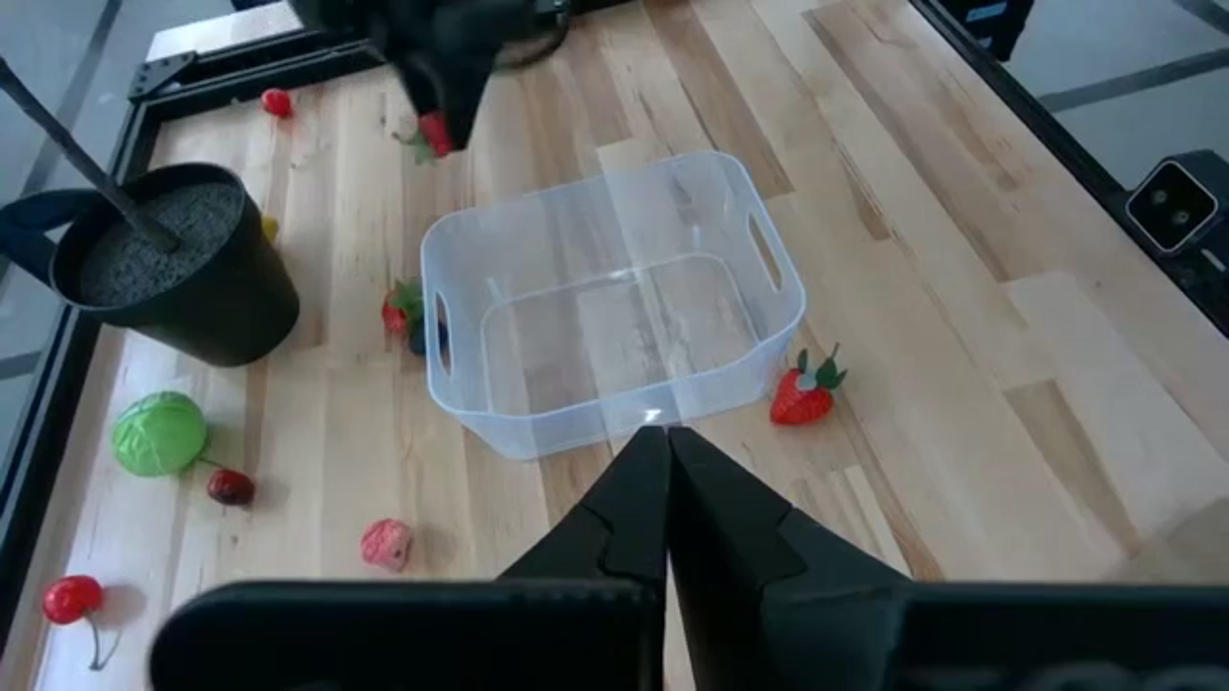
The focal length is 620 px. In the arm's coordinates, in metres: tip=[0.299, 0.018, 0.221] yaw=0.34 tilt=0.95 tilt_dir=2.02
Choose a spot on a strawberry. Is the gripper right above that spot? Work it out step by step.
Strawberry: at (803, 390)
Where the gripper would land: (712, 656)
Offset right in the image ≈ 0.061 m
Offset up in the image ≈ 0.131 m
Image right, in the arm's axes = (cos(yaw), sin(yaw)) = (cos(0.34), sin(0.34)) = (0.943, 0.333)
Image up, in the arm's axes = (-sin(yaw), cos(yaw)) = (-0.333, 0.943)
Move = offset right × image right + offset up × image up = 0.061 × (0.943, 0.333) + 0.131 × (-0.333, 0.943) = (0.014, 0.144) m
Target = tip + move = (0.299, 0.018) + (0.014, 0.144) = (0.313, 0.162) m
Length of the move = √(0.014² + 0.144²) = 0.145 m
Lined up (within 0.02 m)? 0.145 ≥ 0.02, so no
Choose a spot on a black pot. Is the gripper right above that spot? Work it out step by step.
Black pot: at (223, 315)
Where the gripper would land: (712, 656)
Offset right in the image ≈ -0.286 m
Offset up in the image ≈ 0.188 m
Image right, in the arm's axes = (cos(yaw), sin(yaw)) = (cos(0.34), sin(0.34)) = (0.943, 0.333)
Image up, in the arm's axes = (-sin(yaw), cos(yaw)) = (-0.333, 0.943)
Move = offset right × image right + offset up × image up = -0.286 × (0.943, 0.333) + 0.188 × (-0.333, 0.943) = (-0.332, 0.082) m
Target = tip + move = (0.299, 0.018) + (-0.332, 0.082) = (-0.033, 0.100) m
Length of the move = √((-0.332)² + 0.082²) = 0.342 m
Lined up (within 0.02 m)? 0.342 ≥ 0.02, so no
